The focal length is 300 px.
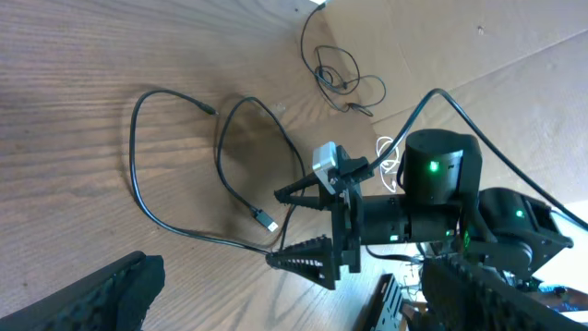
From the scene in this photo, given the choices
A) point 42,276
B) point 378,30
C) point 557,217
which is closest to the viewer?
point 42,276

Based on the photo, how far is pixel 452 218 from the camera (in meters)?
0.308

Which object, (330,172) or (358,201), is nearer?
(330,172)

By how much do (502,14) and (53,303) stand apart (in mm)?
961

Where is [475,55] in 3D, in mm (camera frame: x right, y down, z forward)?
(479, -291, 779)

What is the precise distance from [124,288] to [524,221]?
346 millimetres

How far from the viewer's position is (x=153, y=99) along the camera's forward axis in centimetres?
35.4

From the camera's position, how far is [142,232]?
294 millimetres

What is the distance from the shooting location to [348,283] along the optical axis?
1.810 feet

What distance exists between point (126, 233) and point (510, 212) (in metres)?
0.380

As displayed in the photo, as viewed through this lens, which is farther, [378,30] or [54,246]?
[378,30]

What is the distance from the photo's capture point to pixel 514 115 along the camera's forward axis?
2.550 ft

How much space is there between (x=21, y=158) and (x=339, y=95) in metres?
0.703

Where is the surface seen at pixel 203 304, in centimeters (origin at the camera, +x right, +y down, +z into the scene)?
(-9.7, 14.9, 32.0)

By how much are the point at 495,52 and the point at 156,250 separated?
88.3cm

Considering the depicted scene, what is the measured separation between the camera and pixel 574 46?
0.684 m

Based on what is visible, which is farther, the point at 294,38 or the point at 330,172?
the point at 294,38

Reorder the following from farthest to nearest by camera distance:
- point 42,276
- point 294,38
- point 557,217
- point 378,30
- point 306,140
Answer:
point 378,30 → point 294,38 → point 306,140 → point 557,217 → point 42,276

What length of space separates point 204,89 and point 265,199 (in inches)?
7.14

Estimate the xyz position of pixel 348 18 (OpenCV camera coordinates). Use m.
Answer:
(0.165, -0.446, 0.904)

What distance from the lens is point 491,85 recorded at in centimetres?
78.3

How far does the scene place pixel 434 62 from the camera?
2.724 feet

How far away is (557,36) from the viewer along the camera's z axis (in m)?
0.693
